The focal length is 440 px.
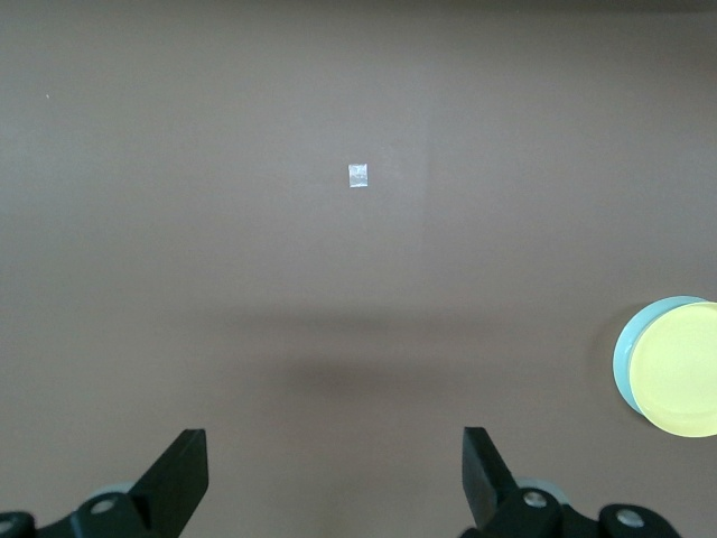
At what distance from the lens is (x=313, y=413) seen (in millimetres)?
613

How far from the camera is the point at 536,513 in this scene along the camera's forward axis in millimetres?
99

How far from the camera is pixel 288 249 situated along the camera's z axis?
58.9 centimetres

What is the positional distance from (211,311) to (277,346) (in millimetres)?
104

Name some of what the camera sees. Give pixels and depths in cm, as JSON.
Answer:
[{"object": "small pale square", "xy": [359, 176], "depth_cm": 57.7}, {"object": "yellow plate", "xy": [681, 371], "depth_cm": 58.5}]

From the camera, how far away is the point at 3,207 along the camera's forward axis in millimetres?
588

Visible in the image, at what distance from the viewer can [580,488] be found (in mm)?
621

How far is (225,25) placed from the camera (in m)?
0.558

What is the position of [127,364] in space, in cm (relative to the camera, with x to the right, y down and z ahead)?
(-33.2, 12.9, 61.0)

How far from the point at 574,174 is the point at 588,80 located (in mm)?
121

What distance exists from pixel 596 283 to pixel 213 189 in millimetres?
535

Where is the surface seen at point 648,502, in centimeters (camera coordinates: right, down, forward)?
(41.4, 33.1, 62.3)

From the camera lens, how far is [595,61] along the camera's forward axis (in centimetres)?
55.8

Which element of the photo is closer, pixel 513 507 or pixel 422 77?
pixel 513 507

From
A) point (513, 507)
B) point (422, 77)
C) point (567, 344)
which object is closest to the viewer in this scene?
point (513, 507)

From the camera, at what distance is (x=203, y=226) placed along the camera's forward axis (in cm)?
58.7

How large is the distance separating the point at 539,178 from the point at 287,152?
1.103 ft

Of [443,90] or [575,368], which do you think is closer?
[443,90]
